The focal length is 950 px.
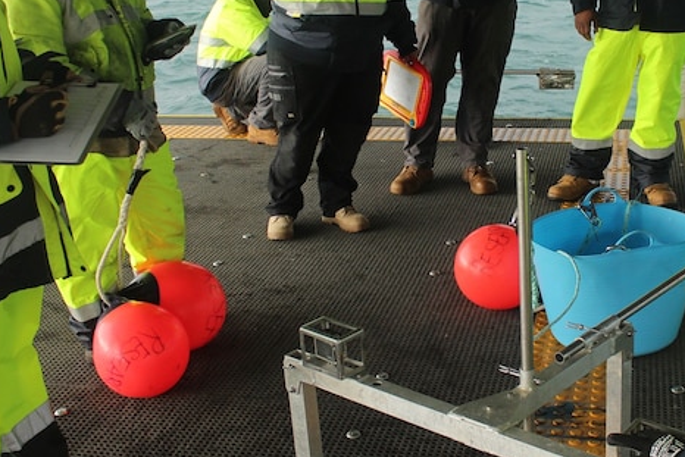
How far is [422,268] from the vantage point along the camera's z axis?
14.2 feet

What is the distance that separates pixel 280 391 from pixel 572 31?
1651 centimetres

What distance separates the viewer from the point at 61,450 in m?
2.83

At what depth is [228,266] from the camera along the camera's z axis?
4502 mm

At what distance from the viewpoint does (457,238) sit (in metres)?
4.59

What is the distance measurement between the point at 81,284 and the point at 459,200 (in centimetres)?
214

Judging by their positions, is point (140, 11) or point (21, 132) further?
point (140, 11)

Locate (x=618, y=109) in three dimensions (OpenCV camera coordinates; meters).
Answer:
(1.37, -0.59, 4.59)

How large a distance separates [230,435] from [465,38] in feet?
8.93

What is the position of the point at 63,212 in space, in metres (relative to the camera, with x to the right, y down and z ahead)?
(-0.76, -0.05, 2.73)

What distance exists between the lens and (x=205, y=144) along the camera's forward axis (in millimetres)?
6387

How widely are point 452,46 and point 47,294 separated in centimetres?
234

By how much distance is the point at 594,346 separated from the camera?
2289mm

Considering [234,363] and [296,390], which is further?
[234,363]

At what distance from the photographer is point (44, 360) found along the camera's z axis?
3.80 metres

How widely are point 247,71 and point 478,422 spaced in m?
4.57

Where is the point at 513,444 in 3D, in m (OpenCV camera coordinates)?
(0.37, 0.47, 2.08)

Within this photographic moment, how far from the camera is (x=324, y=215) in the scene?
4909 millimetres

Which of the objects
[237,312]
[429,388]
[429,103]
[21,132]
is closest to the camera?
[21,132]

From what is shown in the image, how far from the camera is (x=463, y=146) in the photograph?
5257 millimetres

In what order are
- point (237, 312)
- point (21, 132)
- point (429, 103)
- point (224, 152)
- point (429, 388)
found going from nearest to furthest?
point (21, 132), point (429, 388), point (237, 312), point (429, 103), point (224, 152)

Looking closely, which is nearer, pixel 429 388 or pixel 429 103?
pixel 429 388

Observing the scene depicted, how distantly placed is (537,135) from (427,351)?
2782 mm
